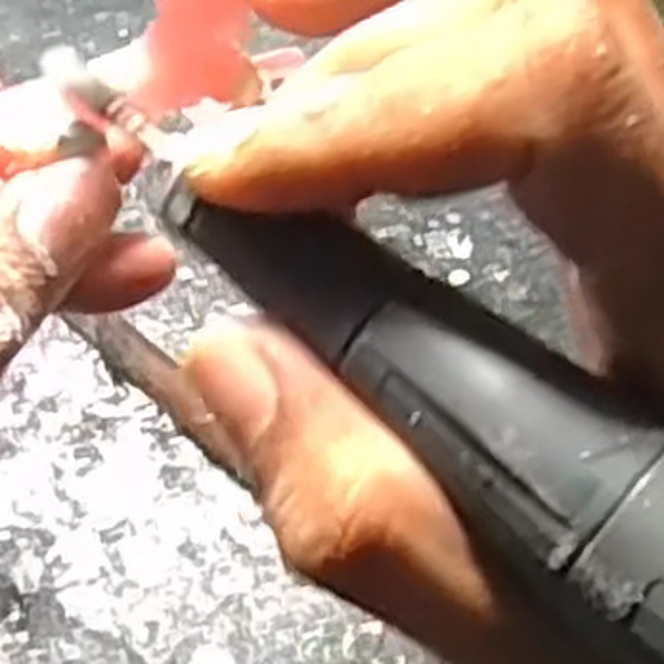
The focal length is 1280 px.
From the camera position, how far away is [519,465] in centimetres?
14.7

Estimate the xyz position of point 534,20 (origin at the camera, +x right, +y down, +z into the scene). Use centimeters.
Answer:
(2.2, -3.4, 13.8)

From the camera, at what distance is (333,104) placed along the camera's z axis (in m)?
0.149

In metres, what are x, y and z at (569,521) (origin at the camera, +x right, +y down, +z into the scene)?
(0.027, 0.021, 0.145)

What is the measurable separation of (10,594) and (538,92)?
19.3cm

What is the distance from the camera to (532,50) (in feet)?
0.444

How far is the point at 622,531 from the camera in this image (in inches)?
5.64

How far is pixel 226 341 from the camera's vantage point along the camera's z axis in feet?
0.540

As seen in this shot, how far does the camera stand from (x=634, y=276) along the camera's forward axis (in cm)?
14.8

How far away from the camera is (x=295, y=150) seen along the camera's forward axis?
0.151m

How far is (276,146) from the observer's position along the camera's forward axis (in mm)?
152

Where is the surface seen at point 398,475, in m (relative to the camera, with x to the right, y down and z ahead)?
(0.008, 0.017, 0.155)

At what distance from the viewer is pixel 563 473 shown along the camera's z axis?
146mm

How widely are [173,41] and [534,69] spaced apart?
74 millimetres
